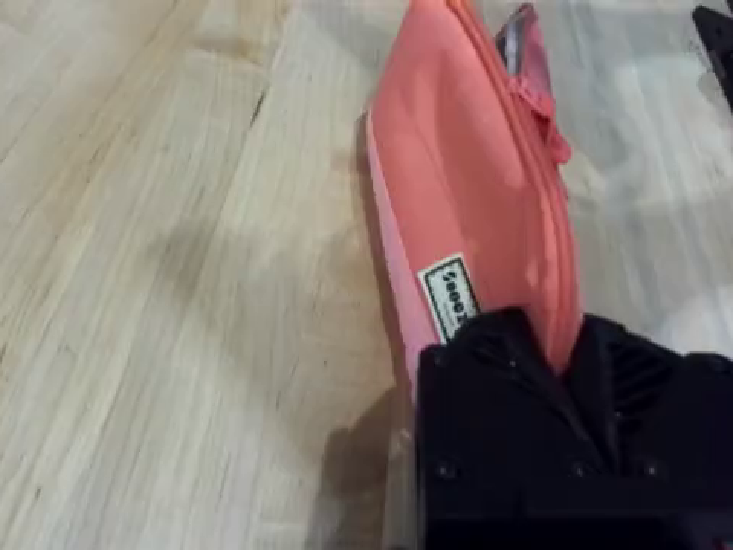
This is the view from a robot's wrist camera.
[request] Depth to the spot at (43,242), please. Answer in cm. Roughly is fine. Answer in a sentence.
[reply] Looking through the camera, the spot at (43,242) is about 23 cm away.
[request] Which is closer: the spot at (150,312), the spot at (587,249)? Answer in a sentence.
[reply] The nearer to the camera, of the spot at (150,312) and the spot at (587,249), is the spot at (150,312).
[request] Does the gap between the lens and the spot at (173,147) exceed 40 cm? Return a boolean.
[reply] False
